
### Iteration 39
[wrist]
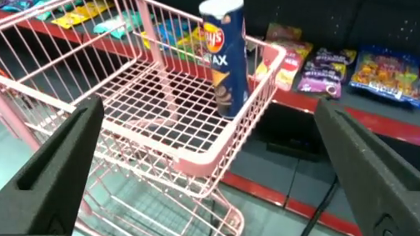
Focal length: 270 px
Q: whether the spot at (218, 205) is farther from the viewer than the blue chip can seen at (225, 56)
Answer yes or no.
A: yes
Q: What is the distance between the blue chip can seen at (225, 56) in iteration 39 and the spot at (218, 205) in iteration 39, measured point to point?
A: 70.5 centimeters

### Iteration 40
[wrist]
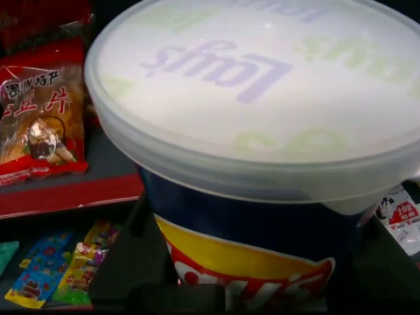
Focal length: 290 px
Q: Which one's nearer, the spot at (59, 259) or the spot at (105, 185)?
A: the spot at (105, 185)
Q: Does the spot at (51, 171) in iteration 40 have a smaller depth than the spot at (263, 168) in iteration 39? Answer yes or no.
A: yes

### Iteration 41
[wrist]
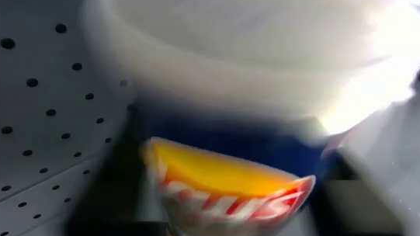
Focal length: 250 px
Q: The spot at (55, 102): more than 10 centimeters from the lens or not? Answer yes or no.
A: yes
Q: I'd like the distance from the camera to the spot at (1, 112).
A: 15.6 centimeters
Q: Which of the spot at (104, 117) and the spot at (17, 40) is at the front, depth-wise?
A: the spot at (17, 40)
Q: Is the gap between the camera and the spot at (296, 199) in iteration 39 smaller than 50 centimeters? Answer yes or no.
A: no

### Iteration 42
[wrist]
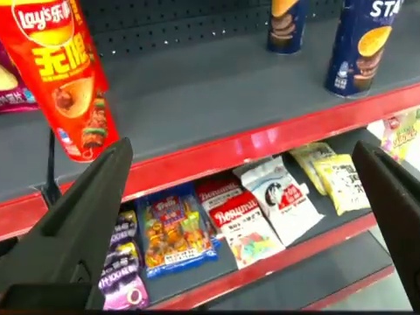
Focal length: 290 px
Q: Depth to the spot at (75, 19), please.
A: 26.4 centimeters
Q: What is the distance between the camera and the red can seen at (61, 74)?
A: 26.9 centimeters
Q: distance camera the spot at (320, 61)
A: 48.4 centimeters
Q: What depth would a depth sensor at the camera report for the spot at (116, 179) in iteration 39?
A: 109.7 centimeters
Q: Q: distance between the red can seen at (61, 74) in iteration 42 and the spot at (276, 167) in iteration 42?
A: 62.1 centimeters
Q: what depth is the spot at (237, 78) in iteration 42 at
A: 45.9 centimeters
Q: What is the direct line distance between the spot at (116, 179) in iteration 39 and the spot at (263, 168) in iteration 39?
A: 59.3 centimeters
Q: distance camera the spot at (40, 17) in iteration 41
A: 14.3 centimeters
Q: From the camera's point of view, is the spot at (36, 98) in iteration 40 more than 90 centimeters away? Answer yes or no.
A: no
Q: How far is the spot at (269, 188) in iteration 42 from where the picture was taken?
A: 74.4 centimeters
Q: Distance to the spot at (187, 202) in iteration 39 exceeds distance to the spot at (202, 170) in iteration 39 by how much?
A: 71.2 centimeters
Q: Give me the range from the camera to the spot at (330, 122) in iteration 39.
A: 11.9 centimeters
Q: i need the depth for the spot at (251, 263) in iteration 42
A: 64.8 centimeters
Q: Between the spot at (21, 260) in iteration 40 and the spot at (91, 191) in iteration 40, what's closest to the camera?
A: the spot at (91, 191) in iteration 40
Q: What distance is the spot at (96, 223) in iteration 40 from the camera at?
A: 90.6 centimeters
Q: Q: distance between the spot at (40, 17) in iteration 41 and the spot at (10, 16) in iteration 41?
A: 1.4 centimeters
